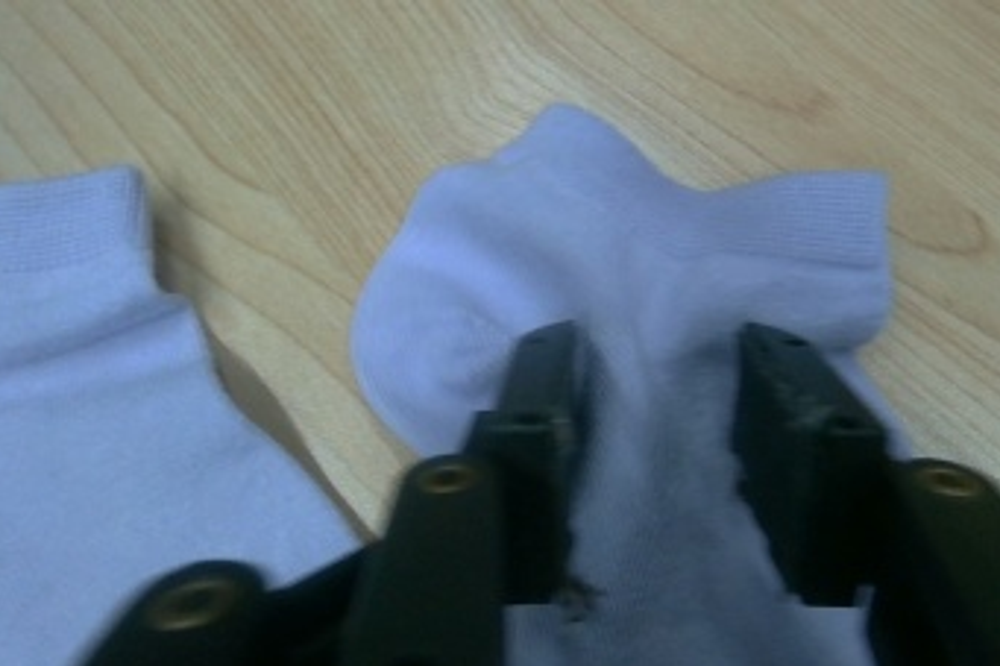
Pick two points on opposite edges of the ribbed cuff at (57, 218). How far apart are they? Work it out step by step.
Actual size ≈ 1.6 cm
Opposite edges: (52, 179), (64, 266)
Size in the image = sqrt((64 - 52)^2 + (266 - 179)^2) = 88 px
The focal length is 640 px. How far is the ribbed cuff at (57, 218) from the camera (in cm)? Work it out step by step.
Distance from the camera = focal length * actual size / size in the image = 640 * 1.6 / 88 = 11.6 cm
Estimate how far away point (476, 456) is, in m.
0.072
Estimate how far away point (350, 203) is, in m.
0.124
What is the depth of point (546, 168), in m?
0.108
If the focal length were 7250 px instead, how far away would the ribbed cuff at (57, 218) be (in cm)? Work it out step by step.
Distance from the camera = focal length * actual size / size in the image = 7250 * 1.6 / 88 = 131.8 cm
